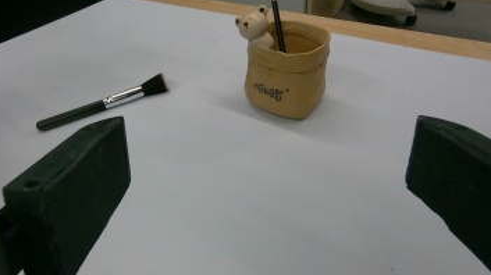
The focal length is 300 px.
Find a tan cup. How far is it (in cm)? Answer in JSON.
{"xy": [284, 81], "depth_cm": 27.8}
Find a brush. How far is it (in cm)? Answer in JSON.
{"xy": [153, 86], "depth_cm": 35.9}
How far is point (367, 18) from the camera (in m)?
1.84
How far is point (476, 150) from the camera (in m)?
0.07
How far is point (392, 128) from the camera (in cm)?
28.6
